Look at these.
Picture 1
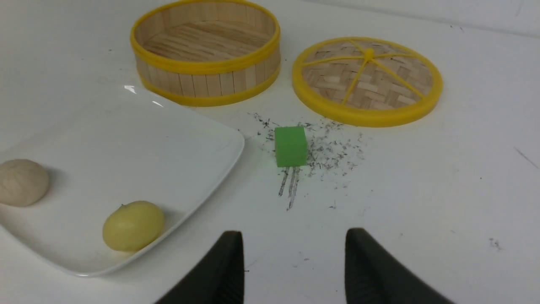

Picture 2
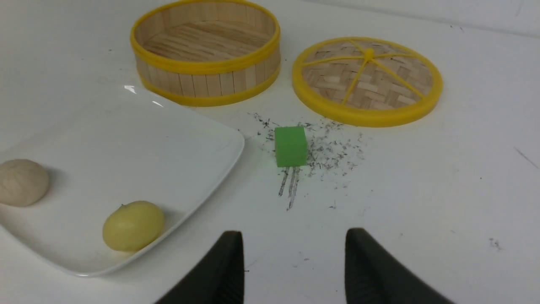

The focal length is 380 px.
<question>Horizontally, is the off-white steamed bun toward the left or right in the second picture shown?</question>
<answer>Left</answer>
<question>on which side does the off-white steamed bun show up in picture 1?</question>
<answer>Left</answer>
